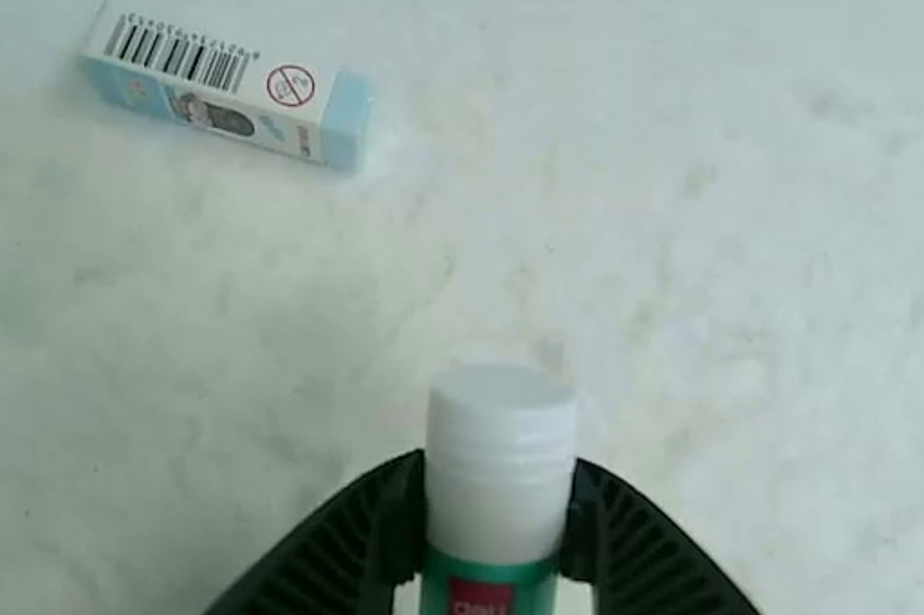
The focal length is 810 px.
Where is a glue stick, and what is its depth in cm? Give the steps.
Location: (502, 421)
Edges: (422, 589), (552, 596)
Span in pixels = sqrt((552 - 422)^2 + (596 - 589)^2) = 130 px
Physical span: about 2.1 cm
Distance = focal length * physical span / span in pixels = 810 * 2.1 / 130 = 13.1 cm
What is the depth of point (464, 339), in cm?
20.8
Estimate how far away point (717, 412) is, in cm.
21.6
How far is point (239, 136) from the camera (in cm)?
21.0
